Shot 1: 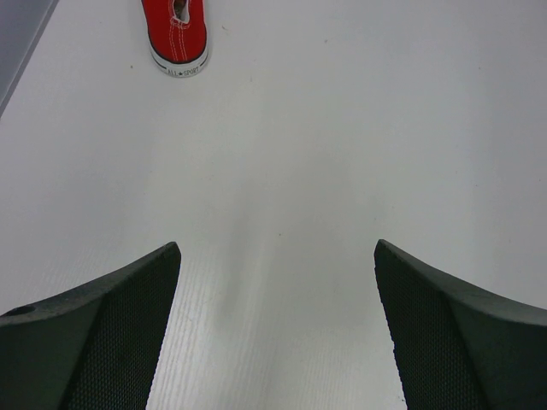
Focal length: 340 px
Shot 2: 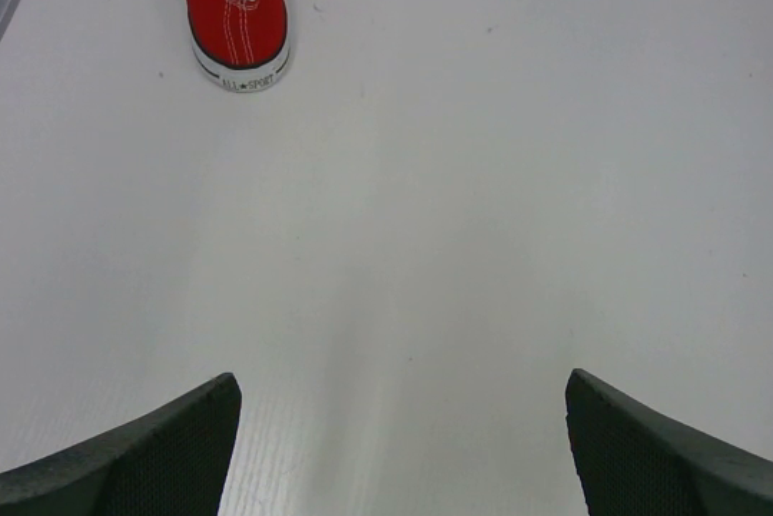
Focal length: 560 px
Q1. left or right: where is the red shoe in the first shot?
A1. Left.

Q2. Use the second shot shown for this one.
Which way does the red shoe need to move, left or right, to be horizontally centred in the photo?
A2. Right.

